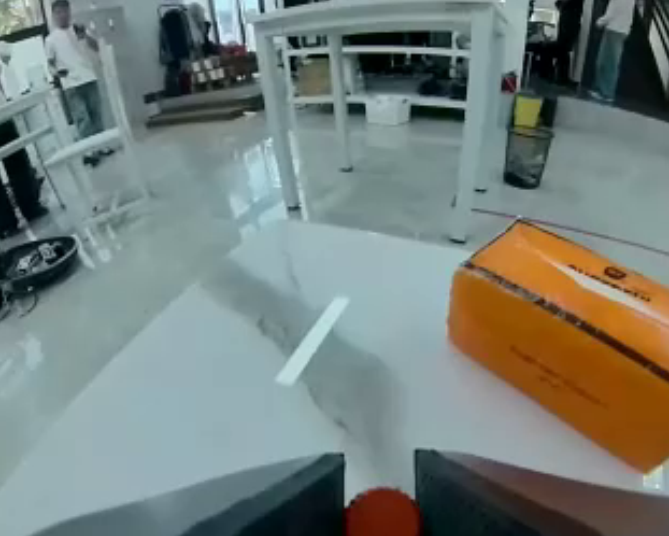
The spot at pixel (375, 235) sits 34 centimetres from the camera.
The distance between the lens and the spot at pixel (611, 444) is 13 centimetres.
Relative to the camera, the spot at pixel (472, 166) sits at a depth of 93 centimetres.
Comparing how far the spot at pixel (633, 397) and the spot at pixel (379, 125) are from the camera, the nearer is the spot at pixel (633, 397).
Depth comparison of the spot at pixel (272, 231) and the spot at pixel (403, 356): the farther is the spot at pixel (272, 231).
